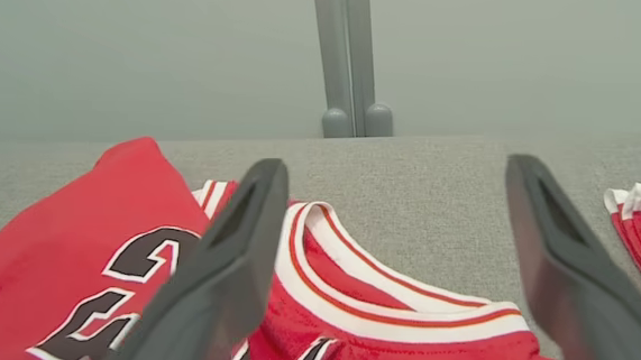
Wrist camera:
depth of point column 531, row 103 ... 71.6 cm
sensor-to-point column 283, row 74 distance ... 74.1 cm
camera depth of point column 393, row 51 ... 70.7 cm
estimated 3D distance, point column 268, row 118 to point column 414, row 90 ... 20.9 cm
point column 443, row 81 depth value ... 72.1 cm
